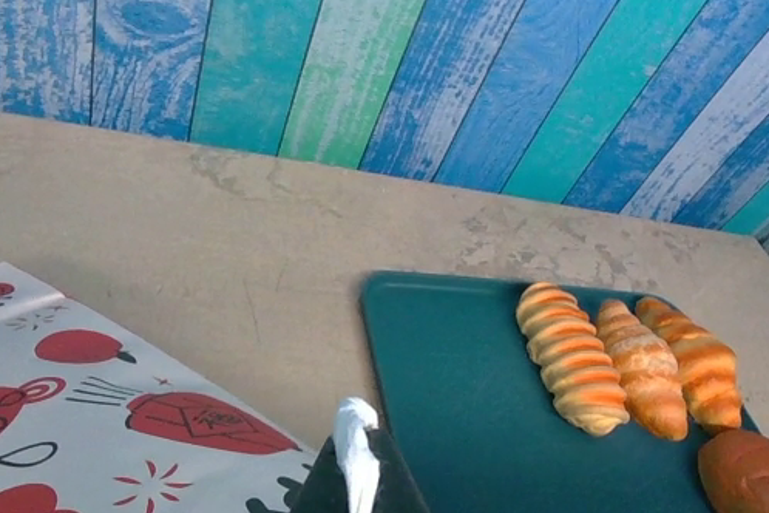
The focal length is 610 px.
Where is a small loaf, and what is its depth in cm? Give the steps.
Position in the image: (579, 376)
Endpoints: (534, 285), (608, 433)
Span in the image = √((608 − 534)² + (433 − 285)²) = 165 px
Physical span ≈ 14.2 cm
Distance = focal length × physical span / span in the image = 610 × 14.2 / 165 = 52.5 cm
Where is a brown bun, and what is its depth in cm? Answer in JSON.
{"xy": [758, 489], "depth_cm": 47.1}
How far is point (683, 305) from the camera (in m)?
0.690
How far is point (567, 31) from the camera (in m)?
0.607
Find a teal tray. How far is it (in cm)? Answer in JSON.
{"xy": [542, 507], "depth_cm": 44.6}
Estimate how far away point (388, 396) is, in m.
0.468
